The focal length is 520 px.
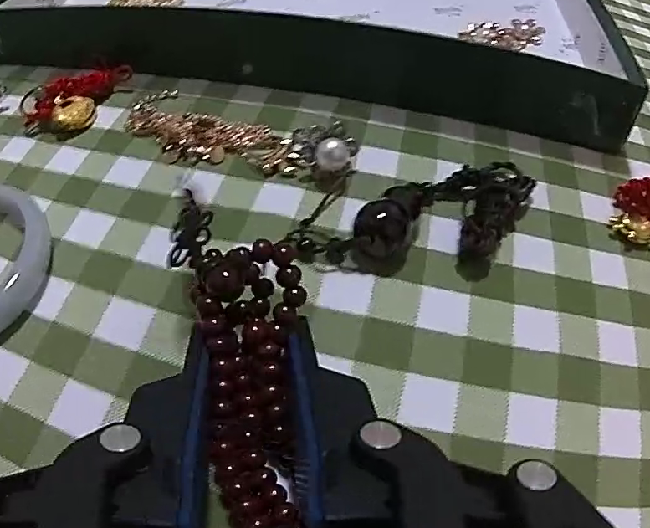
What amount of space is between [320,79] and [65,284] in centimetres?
12.7

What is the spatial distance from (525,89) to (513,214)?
0.181 feet

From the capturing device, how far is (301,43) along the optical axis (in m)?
0.187

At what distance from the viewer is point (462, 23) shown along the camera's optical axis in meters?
0.257

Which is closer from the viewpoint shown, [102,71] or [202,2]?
[102,71]

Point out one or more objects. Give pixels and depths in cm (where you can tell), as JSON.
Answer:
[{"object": "dark red bead necklace", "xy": [255, 310]}, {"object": "pearl brooch", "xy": [330, 151], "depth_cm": 16.6}, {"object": "small red charm", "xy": [640, 209], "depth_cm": 16.5}]

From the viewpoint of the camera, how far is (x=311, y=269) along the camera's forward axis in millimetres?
151

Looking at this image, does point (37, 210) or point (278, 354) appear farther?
point (37, 210)

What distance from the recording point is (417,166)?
0.181m

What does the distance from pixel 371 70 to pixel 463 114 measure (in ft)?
0.137

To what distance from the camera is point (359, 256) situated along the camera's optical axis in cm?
15.5

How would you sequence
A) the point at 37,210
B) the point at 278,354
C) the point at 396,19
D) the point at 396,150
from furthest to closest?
1. the point at 396,19
2. the point at 396,150
3. the point at 37,210
4. the point at 278,354

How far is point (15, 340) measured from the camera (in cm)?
12.8

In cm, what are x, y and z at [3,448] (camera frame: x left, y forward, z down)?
(8.0, 10.8, 5.0)

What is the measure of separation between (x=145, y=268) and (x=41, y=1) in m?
0.229

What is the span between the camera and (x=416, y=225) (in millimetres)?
164

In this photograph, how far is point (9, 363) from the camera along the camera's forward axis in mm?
123

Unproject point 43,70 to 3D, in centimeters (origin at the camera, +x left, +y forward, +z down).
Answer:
(14.2, 22.1, -9.8)
